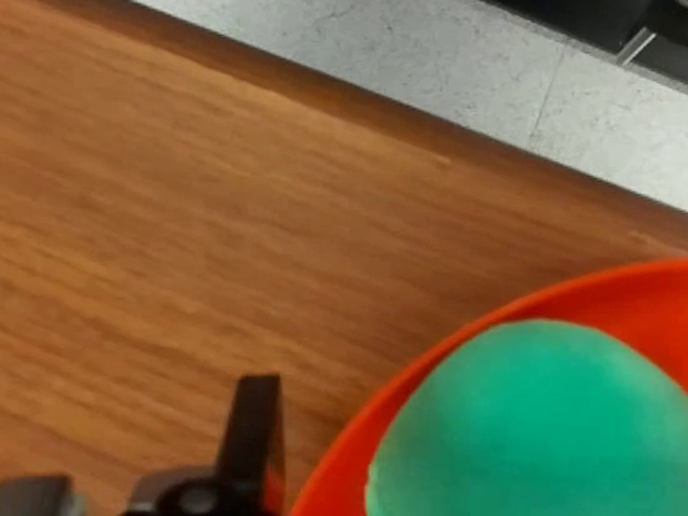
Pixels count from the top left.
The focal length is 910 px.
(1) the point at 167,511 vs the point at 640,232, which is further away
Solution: point at 640,232
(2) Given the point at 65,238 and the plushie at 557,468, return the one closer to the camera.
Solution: plushie at 557,468
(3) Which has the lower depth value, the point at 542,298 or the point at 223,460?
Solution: point at 223,460
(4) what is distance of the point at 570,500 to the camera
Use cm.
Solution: 14.5
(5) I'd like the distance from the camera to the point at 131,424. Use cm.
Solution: 21.5
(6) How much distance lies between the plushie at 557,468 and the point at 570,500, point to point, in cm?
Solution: 0.6
